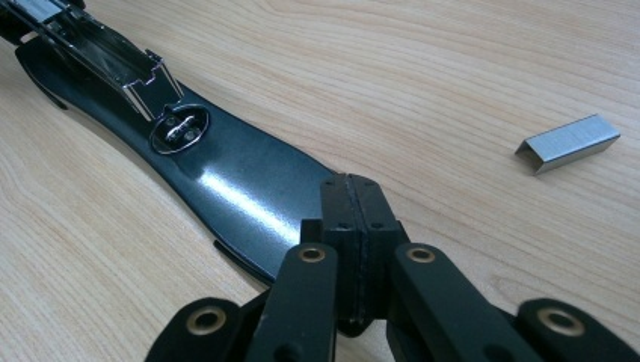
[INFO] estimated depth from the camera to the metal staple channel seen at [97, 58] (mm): 132
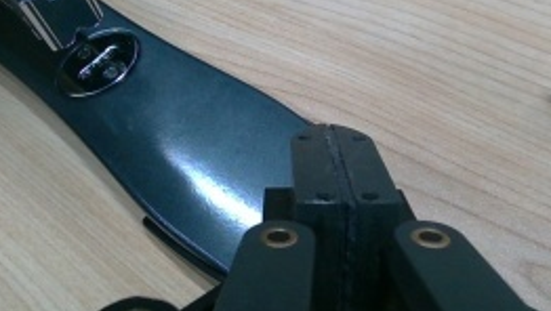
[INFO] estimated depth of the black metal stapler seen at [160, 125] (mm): 133
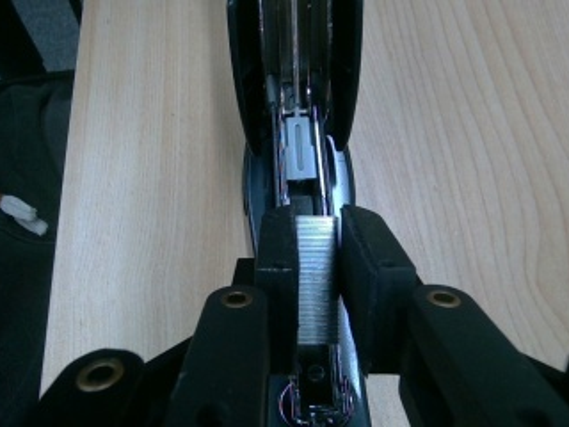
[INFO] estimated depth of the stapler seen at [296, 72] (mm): 161
